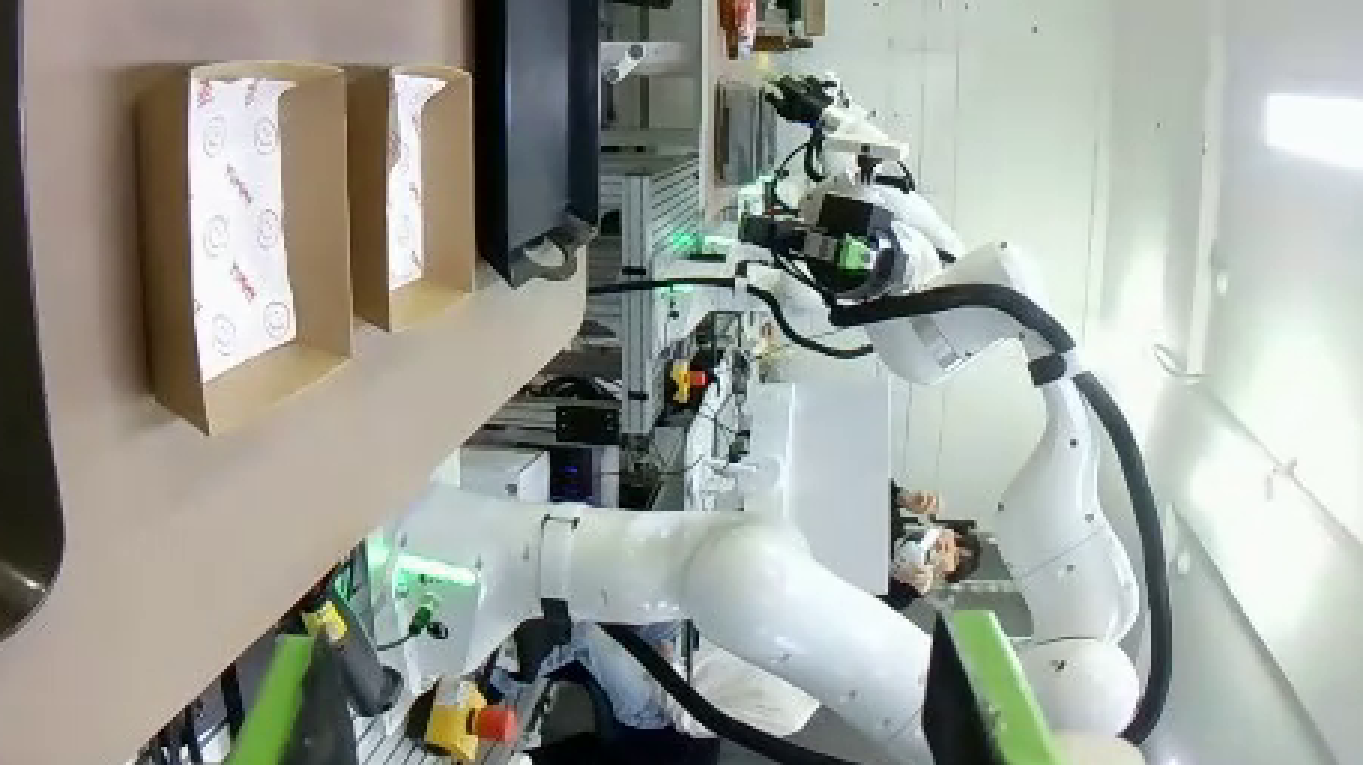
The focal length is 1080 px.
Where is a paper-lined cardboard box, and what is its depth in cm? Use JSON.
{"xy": [261, 381], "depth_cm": 46.2}
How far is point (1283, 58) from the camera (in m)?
3.006
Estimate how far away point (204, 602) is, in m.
0.443
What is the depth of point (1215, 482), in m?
3.351
